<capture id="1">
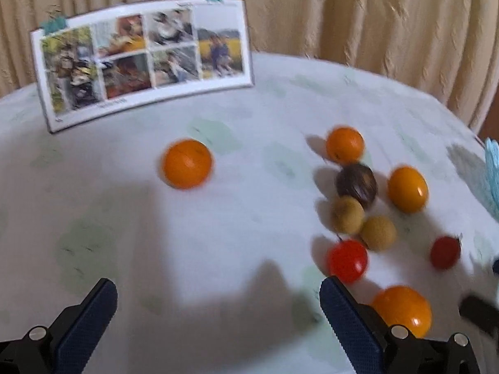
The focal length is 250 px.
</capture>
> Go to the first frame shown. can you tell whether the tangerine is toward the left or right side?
right
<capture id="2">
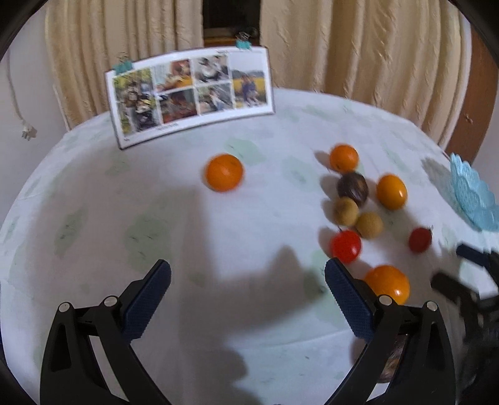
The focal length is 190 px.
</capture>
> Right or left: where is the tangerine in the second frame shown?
right
